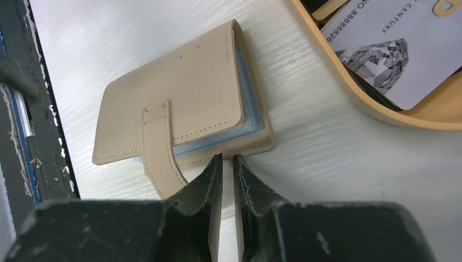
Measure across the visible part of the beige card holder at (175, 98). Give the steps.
True span ≈ 11.2 cm
Edge pixels: (92, 159), (256, 82)
Apparent span = √((256 − 92)² + (159 − 82)²) = 181 px
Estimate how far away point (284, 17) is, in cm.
13.9
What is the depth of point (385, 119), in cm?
9.2
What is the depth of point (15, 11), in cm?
26.2
